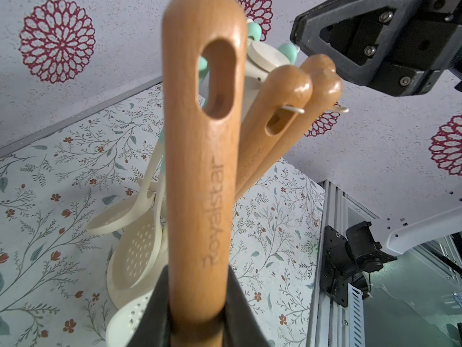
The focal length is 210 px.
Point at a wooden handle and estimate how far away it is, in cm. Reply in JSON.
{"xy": [204, 27], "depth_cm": 4.2}
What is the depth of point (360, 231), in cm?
50.1
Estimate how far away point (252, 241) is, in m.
0.513
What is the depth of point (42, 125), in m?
0.510
